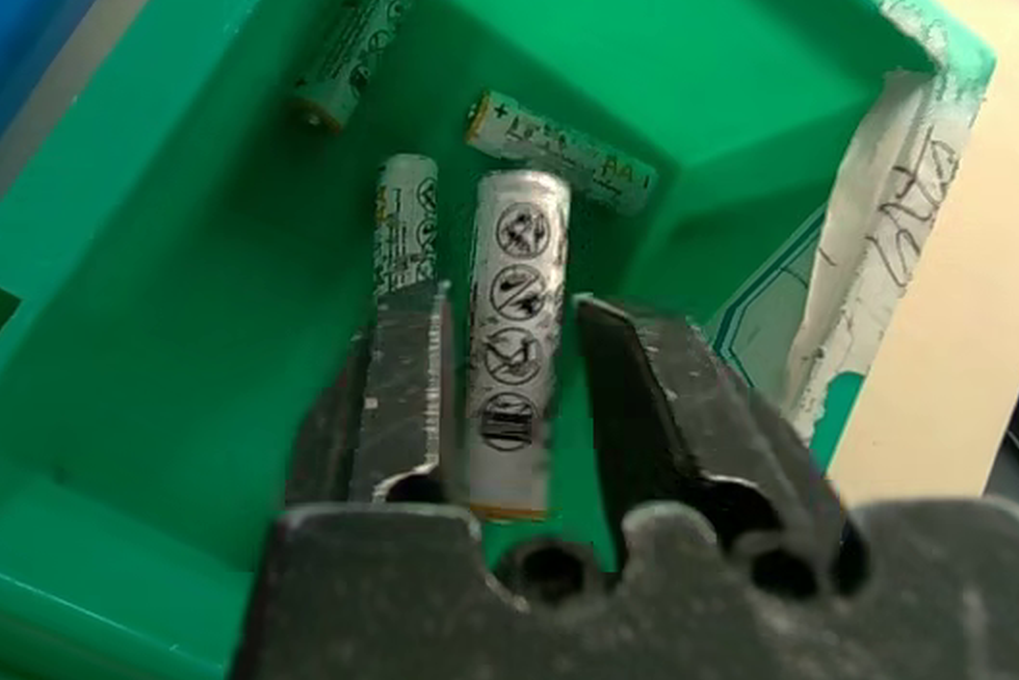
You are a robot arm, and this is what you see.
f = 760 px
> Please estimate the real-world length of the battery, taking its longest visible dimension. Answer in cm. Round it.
roughly 6 cm
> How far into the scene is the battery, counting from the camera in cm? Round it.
roughly 12 cm
